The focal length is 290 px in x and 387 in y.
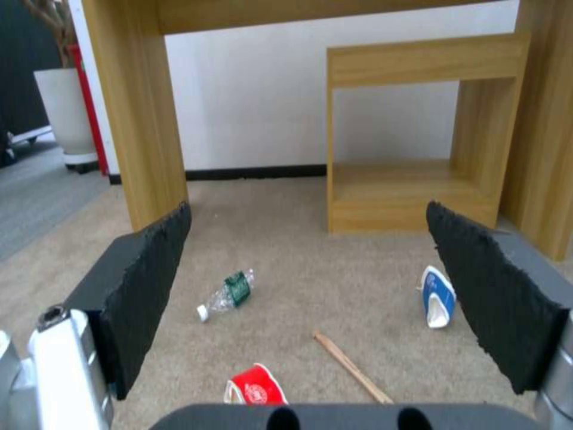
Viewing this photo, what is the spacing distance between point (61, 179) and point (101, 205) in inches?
24.88

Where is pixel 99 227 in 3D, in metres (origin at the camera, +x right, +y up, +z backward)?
(-0.823, -0.042, -1.250)

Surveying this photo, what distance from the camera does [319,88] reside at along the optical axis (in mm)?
1409

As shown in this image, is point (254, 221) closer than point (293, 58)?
Yes

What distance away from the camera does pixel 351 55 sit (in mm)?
912

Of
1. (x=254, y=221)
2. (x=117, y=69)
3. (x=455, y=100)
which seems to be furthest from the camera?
(x=455, y=100)

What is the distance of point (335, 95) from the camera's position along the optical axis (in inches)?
55.04

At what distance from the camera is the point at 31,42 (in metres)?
2.208

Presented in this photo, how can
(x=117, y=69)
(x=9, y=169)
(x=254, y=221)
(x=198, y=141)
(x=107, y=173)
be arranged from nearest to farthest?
(x=117, y=69) → (x=254, y=221) → (x=198, y=141) → (x=107, y=173) → (x=9, y=169)

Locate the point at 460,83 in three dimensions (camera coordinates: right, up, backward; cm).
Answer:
(73.2, 41.6, -120.6)

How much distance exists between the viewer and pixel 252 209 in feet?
4.169

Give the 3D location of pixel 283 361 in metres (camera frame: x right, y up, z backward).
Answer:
(-0.010, -0.252, -0.658)

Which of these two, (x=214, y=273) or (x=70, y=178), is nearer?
(x=214, y=273)

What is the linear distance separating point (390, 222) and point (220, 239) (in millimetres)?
634

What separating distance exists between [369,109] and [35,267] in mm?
1461

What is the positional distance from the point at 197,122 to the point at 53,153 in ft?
5.343

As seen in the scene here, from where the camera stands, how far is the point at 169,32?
113.4cm

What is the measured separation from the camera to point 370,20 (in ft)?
4.288

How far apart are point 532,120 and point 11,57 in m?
3.078

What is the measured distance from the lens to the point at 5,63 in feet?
6.633

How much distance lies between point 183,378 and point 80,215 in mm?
1071

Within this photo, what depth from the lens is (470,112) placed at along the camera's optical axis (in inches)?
44.18

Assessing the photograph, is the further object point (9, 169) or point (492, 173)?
point (9, 169)
